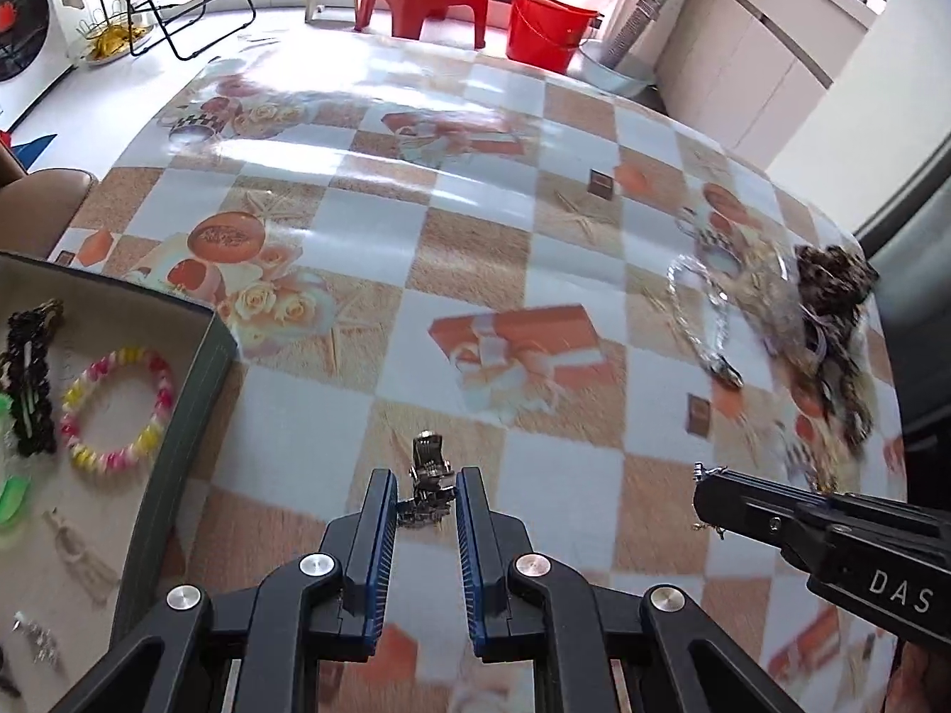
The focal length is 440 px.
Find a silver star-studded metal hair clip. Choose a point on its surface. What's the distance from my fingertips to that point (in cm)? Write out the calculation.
Where the fingertips would meet: pixel (426, 483), depth ≈ 13.1 cm
Silver star-studded metal hair clip: pixel (430, 487), depth ≈ 12.9 cm
Ahead = object depth - fingertip depth = 12.9 - 13.1 = -0.2 cm
Right of the fingertips ≈ 0.1 cm
Down from the fingertips ≈ 0.1 cm
Distance = √(ahead² + right² + down²) = √((-0.2)² + 0.1² + 0.1²) = 0.2 cm
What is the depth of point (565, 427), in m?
0.214
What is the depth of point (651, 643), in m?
0.058
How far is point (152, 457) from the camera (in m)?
0.182
